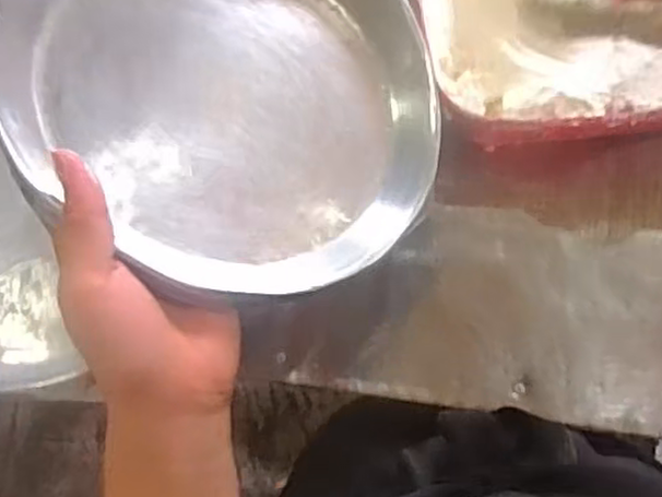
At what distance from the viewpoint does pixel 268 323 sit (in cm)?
47.1

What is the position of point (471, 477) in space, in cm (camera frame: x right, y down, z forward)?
(7.1, 11.7, 37.1)

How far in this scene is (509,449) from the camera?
0.39 m

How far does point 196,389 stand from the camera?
0.31m

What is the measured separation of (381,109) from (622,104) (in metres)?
0.13

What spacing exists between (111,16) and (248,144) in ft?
0.28

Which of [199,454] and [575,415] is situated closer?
[199,454]

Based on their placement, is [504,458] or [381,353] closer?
[504,458]

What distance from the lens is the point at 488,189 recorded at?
1.535 ft

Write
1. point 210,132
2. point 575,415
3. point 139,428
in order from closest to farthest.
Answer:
1. point 139,428
2. point 210,132
3. point 575,415

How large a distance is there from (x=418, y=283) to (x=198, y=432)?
0.20m

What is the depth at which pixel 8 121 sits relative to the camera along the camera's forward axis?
0.32 metres

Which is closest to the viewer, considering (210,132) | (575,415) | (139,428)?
(139,428)

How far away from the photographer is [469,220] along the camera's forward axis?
1.534 feet

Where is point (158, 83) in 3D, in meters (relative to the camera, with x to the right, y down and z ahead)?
(-0.080, -0.077, 0.370)

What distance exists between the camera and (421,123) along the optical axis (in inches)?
15.10

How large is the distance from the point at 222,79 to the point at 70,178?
109mm

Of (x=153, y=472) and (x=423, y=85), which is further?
(x=423, y=85)

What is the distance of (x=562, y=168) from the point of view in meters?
0.46

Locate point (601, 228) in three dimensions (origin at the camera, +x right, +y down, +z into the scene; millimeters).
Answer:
(166, -12, 451)

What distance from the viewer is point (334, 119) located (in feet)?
1.27

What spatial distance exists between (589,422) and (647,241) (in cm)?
11.5

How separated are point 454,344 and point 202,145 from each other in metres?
0.19
